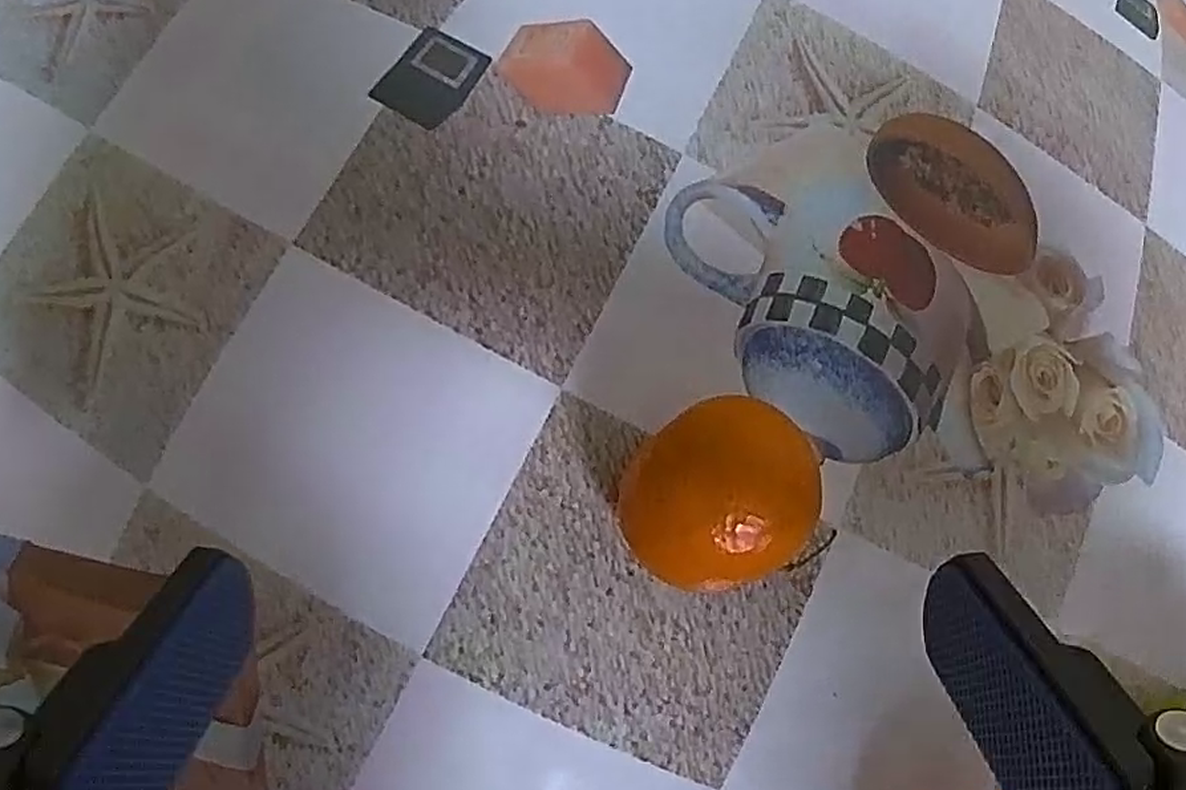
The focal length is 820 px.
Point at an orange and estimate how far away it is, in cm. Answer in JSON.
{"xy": [720, 498], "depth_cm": 13.3}
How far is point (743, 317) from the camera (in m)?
0.18
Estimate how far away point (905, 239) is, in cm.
18.9
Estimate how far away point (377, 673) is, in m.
0.15
